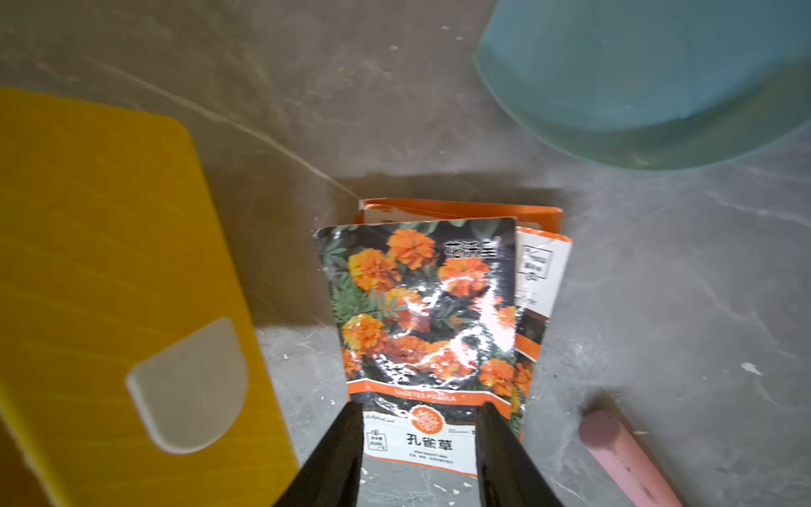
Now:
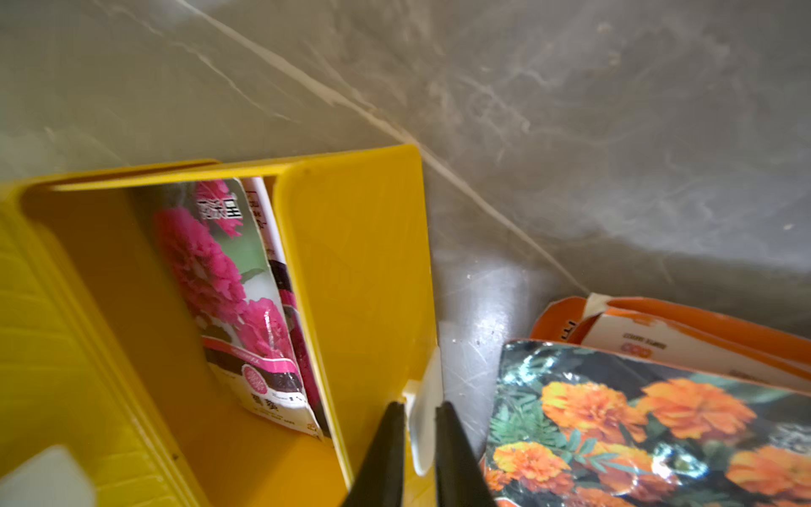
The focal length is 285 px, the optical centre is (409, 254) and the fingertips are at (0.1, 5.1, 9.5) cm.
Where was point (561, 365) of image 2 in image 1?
[349, 242]
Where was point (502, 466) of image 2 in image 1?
[352, 345]
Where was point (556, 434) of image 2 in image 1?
[367, 299]
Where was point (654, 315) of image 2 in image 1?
[389, 205]
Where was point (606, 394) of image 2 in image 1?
[373, 254]
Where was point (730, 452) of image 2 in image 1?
[436, 270]
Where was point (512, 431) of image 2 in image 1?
[346, 308]
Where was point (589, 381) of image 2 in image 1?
[364, 248]
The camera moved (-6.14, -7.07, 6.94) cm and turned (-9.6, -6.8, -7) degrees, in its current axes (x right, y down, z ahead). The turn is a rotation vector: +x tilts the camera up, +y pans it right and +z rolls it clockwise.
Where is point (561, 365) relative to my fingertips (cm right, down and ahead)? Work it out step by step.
In image 1: (349, 242)
Lens distortion: small
With the camera's turn undone = (349, 242) rotated by (9.6, 6.8, 7) degrees = (387, 189)
Disparity in y = 189 - 365 = -176 px
Pixels from centre = 189 - 254 = -65 px
Depth = (focal length * move down - pixels from centre * move ahead) / disparity = (285 * (-7.07) - (-65) * 6.94) / (-176) = (-2014.95 - (-451.1)) / (-176) = -1563.85 / (-176) = 8.9 cm
Right of the camera: about 4.7 cm
Down from the camera: about 3.2 cm
Offset = (right, down, depth) - fingertips = (4.7, 3.2, 8.9) - (0.1, 5.1, 9.5) = (4.6, -1.9, -0.6) cm
Between the fingers? no
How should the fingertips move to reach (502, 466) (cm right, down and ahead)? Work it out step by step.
In image 1: (352, 345)
Lens distortion: small
With the camera's turn undone = (352, 345) rotated by (9.6, 6.8, 7) degrees = (381, 288)
Disparity in y = 288 - 466 = -178 px
Pixels from centre = 288 - 254 = 34 px
Depth = (focal length * move down - pixels from centre * move ahead) / disparity = (285 * (-7.07) - 34 * 6.94) / (-178) = (-2014.95 - 235.96) / (-178) = -2250.91 / (-178) = 12.6 cm
Right of the camera: about 4.1 cm
Down from the camera: about 8.8 cm
Offset = (right, down, depth) - fingertips = (4.1, 8.8, 12.6) - (0.1, 5.1, 9.5) = (4.0, 3.7, 3.1) cm
Between the fingers? no
